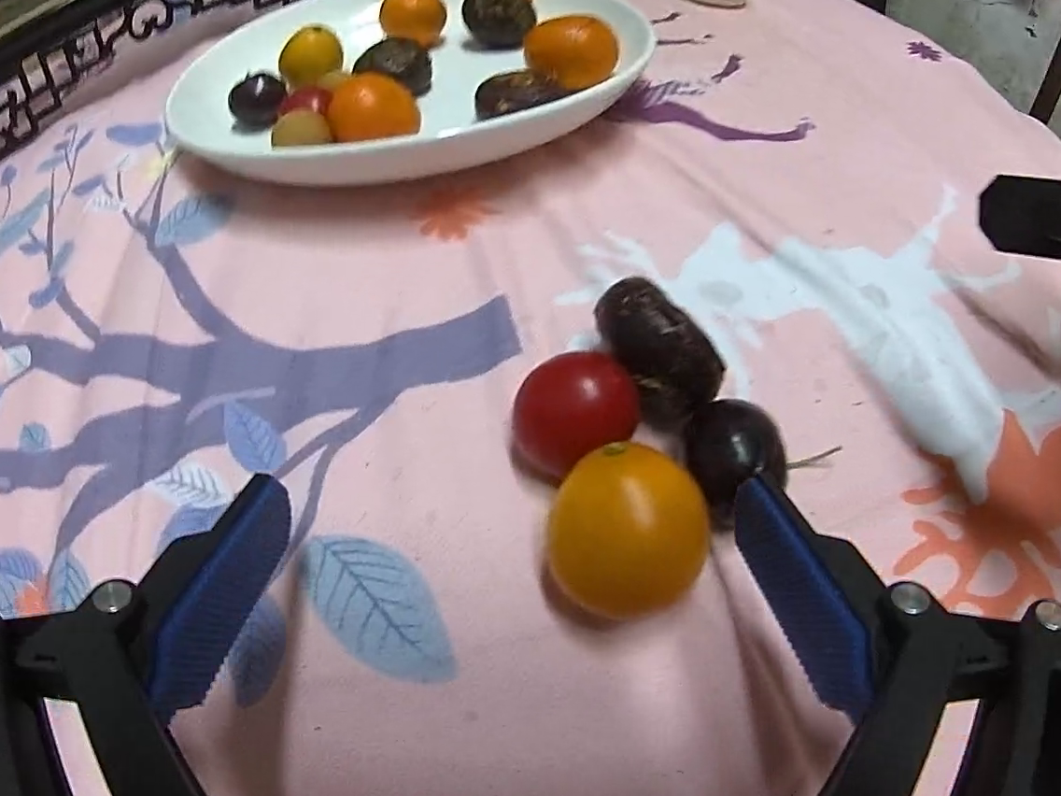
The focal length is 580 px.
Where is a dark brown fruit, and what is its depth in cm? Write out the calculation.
Pixel: (652, 336)
Opposite edges: (620, 281), (696, 408)
Size in pixels = √((696 − 620)² + (408 − 281)²) = 148 px
Physical size ≈ 3.7 cm
Distance from the camera = focal length × physical size ÷ size in pixels = 580 × 3.7 ÷ 148 = 14.5 cm
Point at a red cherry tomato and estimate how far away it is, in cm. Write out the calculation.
Pixel: (580, 400)
Opposite edges: (514, 442), (628, 375)
Size in pixels = √((628 − 514)² + (442 − 375)²) = 132 px
Physical size ≈ 3.1 cm
Distance from the camera = focal length × physical size ÷ size in pixels = 580 × 3.1 ÷ 132 = 13.6 cm
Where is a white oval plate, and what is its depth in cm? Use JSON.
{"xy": [450, 143], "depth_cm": 18.8}
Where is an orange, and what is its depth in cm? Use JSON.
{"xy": [627, 526], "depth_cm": 10.4}
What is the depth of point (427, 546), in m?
0.130
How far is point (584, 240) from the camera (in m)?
0.201
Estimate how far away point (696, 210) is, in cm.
21.3
